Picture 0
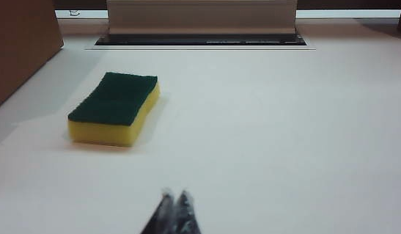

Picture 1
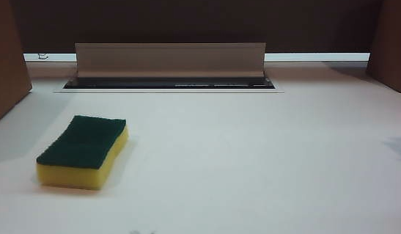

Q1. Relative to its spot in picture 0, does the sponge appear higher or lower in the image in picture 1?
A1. lower

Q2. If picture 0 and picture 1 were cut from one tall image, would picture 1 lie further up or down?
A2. up

